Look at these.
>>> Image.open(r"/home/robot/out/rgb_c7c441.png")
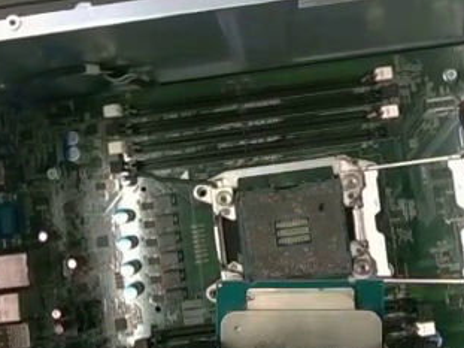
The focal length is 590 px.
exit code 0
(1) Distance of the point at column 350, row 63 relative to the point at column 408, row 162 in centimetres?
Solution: 6.3 cm
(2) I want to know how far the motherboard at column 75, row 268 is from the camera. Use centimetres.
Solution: 33.4 cm
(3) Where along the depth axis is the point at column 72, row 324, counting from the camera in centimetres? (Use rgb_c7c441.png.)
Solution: 33.3 cm
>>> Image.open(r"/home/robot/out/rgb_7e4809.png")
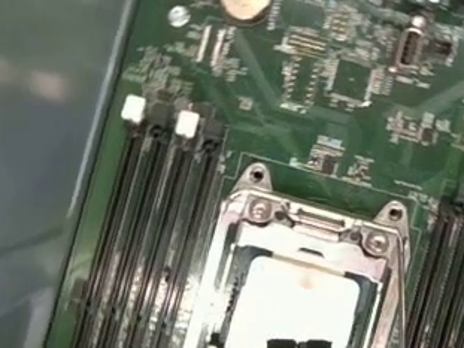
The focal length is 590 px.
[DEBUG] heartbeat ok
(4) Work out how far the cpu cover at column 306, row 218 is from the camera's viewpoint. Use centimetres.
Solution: 22.6 cm
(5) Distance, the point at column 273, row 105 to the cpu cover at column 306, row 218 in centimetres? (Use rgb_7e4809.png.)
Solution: 4.6 cm
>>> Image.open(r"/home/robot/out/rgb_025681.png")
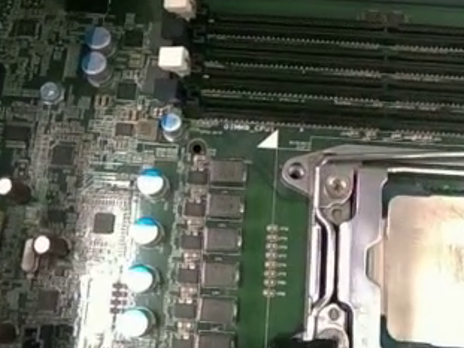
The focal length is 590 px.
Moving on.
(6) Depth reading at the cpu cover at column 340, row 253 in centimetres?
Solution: 17.7 cm
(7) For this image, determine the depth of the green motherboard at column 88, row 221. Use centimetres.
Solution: 18.7 cm
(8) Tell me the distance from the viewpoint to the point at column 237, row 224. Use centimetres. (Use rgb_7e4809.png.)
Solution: 22.9 cm
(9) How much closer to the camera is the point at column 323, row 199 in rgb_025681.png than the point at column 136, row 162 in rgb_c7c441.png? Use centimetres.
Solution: 15.0 cm
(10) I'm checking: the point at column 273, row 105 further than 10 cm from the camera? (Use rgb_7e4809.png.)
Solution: yes
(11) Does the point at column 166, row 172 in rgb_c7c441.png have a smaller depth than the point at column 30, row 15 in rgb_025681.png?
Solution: no
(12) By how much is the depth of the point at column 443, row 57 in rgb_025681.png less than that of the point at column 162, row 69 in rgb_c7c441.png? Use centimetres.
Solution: 13.2 cm
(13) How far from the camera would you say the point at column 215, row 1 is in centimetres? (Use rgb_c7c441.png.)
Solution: 18.3 cm
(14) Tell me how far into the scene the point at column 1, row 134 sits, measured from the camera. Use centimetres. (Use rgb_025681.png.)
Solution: 19.5 cm
